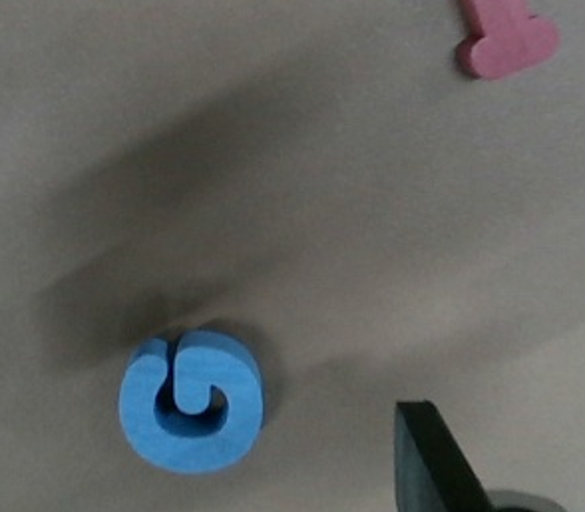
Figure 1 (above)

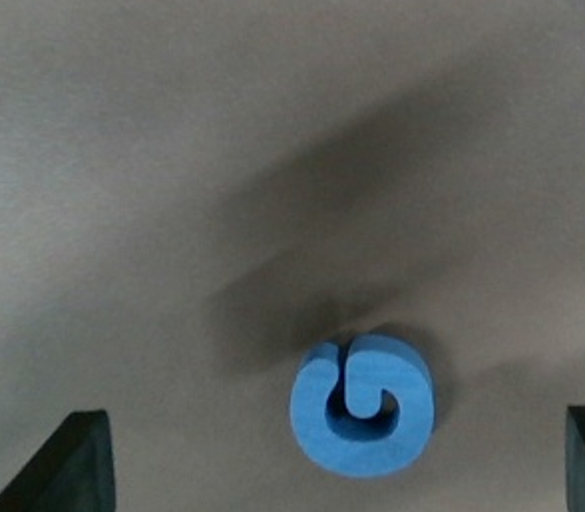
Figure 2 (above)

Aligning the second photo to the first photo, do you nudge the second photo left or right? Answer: left
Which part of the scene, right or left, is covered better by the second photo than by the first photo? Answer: left
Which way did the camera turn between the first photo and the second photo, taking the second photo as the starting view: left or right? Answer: right
